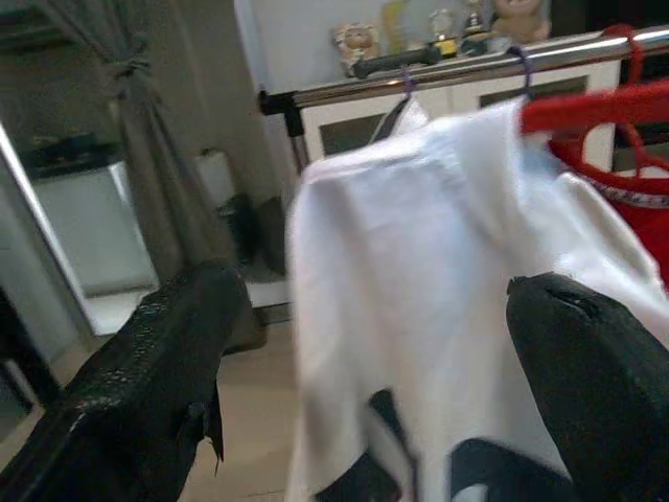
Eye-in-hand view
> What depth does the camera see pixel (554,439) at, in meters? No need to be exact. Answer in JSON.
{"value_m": 0.08}
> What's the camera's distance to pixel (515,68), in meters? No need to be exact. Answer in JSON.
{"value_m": 0.39}
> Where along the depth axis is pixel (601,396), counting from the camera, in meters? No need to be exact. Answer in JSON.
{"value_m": 0.07}
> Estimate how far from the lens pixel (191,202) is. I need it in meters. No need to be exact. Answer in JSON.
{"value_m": 1.24}
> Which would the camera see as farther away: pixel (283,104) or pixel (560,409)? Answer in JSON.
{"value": "pixel (283,104)"}
